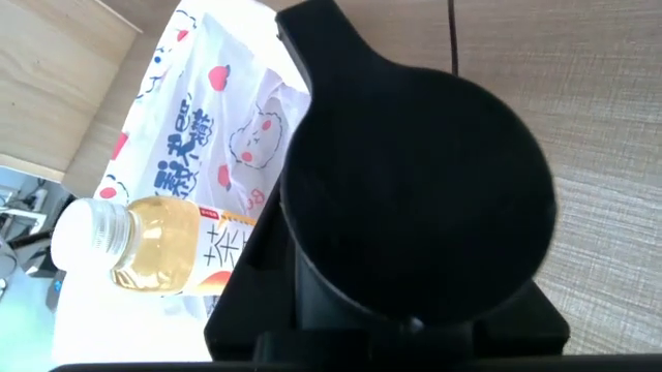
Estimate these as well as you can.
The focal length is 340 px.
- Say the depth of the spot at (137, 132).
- 30.1cm
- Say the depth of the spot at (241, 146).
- 36.9cm
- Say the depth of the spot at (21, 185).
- 205.7cm
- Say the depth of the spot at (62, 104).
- 60.0cm
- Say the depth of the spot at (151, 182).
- 32.2cm
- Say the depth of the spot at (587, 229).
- 21.6cm
